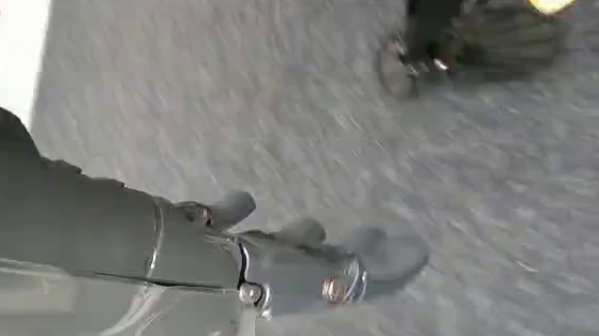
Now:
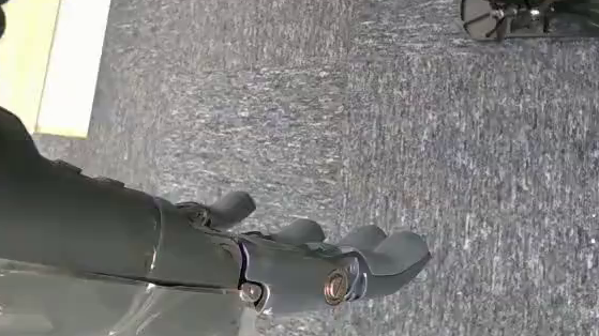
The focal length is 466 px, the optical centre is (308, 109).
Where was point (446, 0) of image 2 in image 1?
[363, 64]
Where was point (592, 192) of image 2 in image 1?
[519, 221]
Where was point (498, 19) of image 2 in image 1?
[413, 77]
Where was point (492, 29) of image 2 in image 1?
[408, 85]
